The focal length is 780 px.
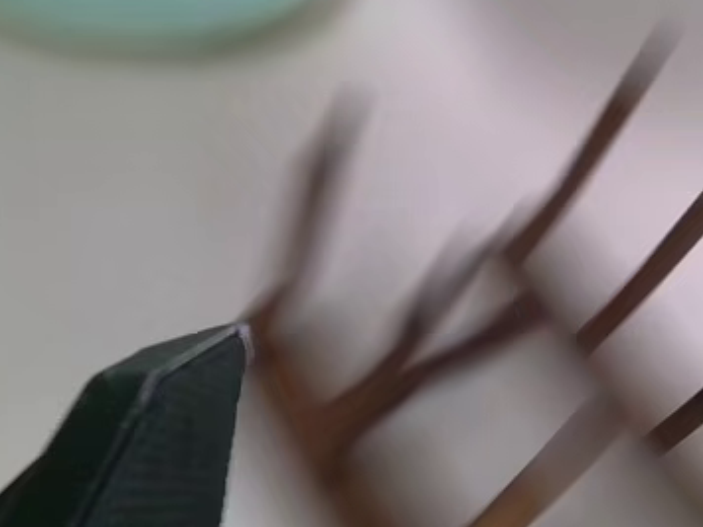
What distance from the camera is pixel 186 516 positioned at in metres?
0.081

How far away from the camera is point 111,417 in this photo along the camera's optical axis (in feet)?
0.238

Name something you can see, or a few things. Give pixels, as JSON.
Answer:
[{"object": "rack", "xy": [688, 224]}]

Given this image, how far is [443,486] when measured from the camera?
0.224 m

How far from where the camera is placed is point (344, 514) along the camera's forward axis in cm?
21.2

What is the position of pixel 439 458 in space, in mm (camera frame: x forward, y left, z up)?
(229, -26, -58)

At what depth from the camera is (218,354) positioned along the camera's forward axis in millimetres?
93

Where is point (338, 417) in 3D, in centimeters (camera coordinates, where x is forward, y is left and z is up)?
(23.1, 0.3, -4.6)

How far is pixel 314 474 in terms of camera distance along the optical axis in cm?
21.7

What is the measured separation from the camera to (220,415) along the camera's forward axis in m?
0.093

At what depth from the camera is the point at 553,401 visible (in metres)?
0.247

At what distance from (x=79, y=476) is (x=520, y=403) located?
0.196 metres
